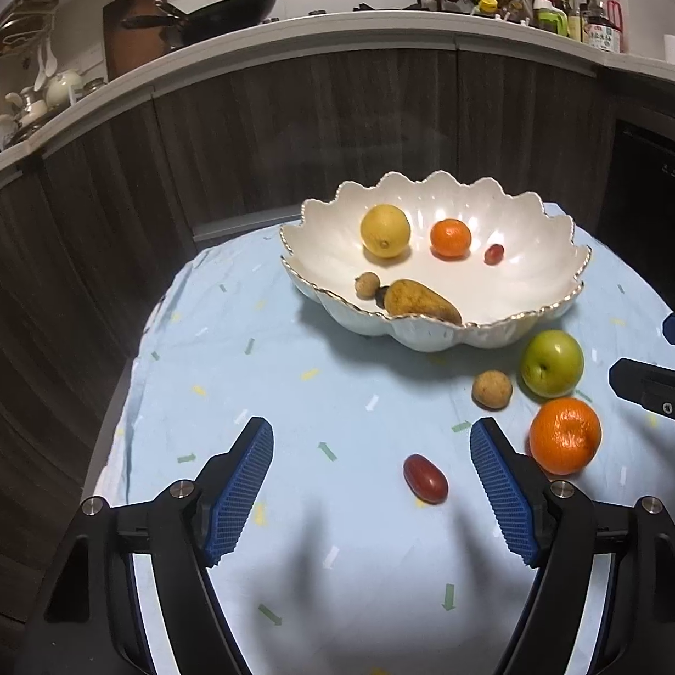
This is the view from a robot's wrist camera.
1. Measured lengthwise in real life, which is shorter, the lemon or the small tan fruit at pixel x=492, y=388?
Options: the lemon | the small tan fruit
the small tan fruit
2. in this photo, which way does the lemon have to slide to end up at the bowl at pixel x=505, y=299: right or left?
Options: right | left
right
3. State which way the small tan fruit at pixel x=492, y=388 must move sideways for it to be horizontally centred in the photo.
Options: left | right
left
